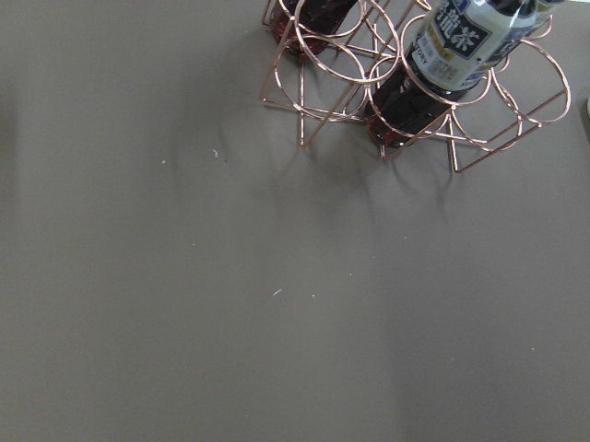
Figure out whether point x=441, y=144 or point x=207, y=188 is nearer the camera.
Point x=207, y=188.
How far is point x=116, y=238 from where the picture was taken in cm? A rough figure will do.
34 cm.
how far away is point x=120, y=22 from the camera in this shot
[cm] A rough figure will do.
39 cm.
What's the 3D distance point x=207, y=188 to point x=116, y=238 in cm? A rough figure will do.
9 cm.
